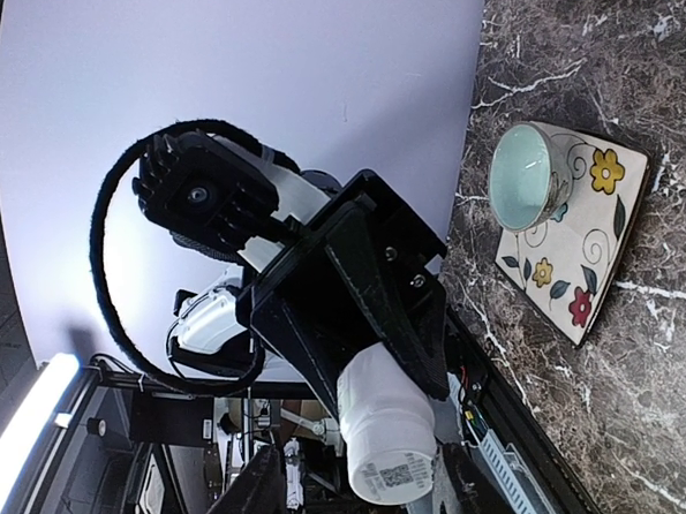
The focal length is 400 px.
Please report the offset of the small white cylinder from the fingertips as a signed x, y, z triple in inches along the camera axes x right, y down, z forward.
(0.3, -0.4, 0.5)

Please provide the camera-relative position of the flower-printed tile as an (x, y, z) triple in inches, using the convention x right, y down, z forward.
(9.0, -0.1, 15.8)

